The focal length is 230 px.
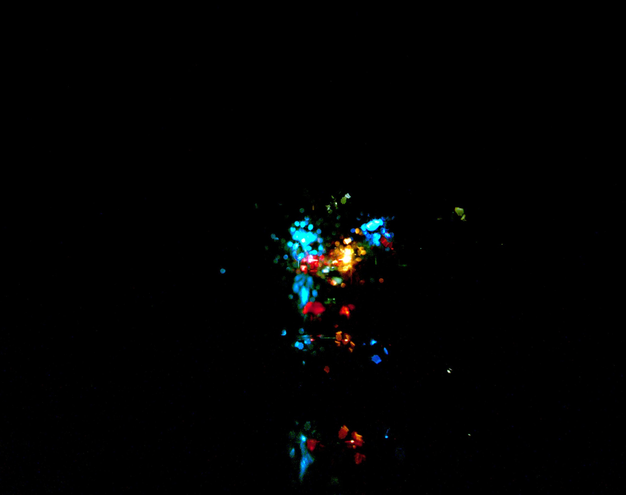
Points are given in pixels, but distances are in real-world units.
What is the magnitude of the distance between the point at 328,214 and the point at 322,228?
2716mm

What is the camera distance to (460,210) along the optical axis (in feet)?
21.4

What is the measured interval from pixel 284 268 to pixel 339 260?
9.30 meters

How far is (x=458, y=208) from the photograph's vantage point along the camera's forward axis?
6.45 metres

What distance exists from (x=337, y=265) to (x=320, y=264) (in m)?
0.71

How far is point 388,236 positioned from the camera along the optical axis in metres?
46.7

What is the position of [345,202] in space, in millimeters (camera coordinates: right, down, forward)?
(4872, -7563, 41386)

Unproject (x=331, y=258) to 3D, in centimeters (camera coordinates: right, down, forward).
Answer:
(57, 50, 927)

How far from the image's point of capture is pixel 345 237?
135ft

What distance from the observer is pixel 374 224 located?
40.2 meters

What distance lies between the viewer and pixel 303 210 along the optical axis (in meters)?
42.4

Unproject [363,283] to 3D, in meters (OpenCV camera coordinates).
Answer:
(1.80, 1.45, 9.21)

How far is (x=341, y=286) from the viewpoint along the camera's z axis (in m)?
9.08

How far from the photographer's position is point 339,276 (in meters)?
9.17

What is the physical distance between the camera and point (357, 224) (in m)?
40.6
